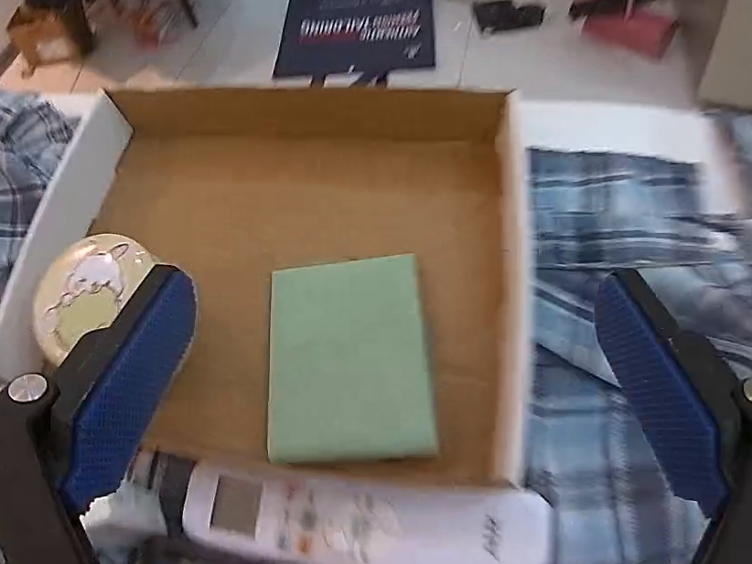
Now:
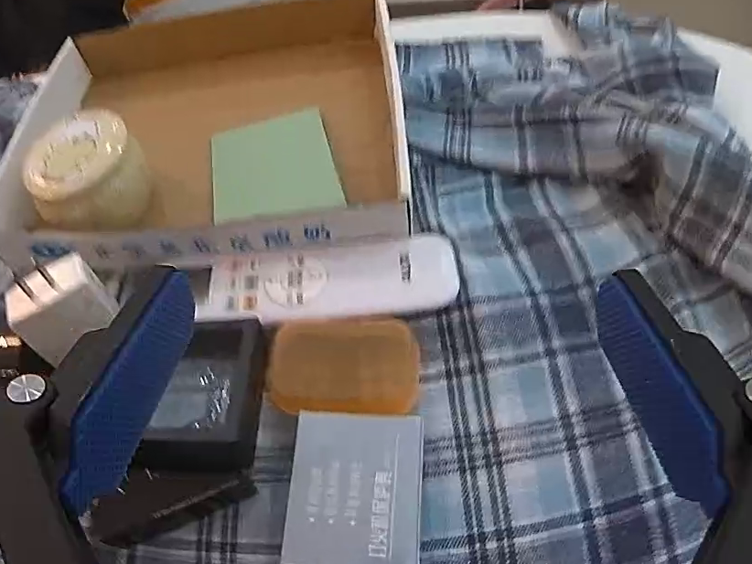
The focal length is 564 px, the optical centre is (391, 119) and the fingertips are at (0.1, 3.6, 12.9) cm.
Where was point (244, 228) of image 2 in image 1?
[306, 467]
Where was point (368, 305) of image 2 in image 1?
out of view
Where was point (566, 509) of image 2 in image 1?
out of view
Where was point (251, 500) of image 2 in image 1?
out of view
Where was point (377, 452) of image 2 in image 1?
out of view
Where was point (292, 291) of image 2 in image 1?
[355, 543]
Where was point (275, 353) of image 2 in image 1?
out of view
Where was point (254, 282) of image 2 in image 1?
[312, 521]
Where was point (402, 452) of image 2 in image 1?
out of view
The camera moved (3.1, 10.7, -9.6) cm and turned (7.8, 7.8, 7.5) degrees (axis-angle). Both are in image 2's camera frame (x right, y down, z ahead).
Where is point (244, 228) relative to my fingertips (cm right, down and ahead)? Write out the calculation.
In image 1: (306, 467)
Lens distortion: too large to triangulate
Estimated depth ≈ 24.8 cm
Right of the camera ≈ -6.7 cm
Down from the camera ≈ 5.0 cm
From the fingertips = (right, down, depth) - fingertips = (-6.7, 5.0, 24.8) - (0.1, 3.6, 12.9) = (-6.8, 1.4, 11.9) cm
Would closing now pinch that exact spot? no
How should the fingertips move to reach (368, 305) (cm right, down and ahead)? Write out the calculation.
In image 1: out of view, so can't triangulate
Estimated depth ≈ 23.1 cm
Right of the camera ≈ -1.0 cm
Down from the camera ≈ 7.9 cm
From the fingertips = (right, down, depth) - fingertips = (-1.0, 7.9, 23.1) - (0.1, 3.6, 12.9) = (-1.1, 4.3, 10.2) cm
Would closing now pinch that exact spot? no
